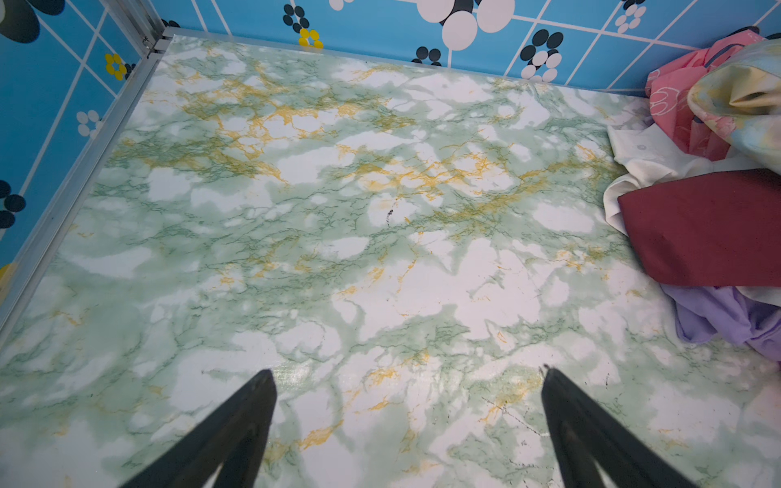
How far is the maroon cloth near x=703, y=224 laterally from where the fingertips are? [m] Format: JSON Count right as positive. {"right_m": 0.364}
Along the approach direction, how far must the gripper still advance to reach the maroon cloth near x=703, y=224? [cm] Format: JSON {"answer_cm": 23.0}
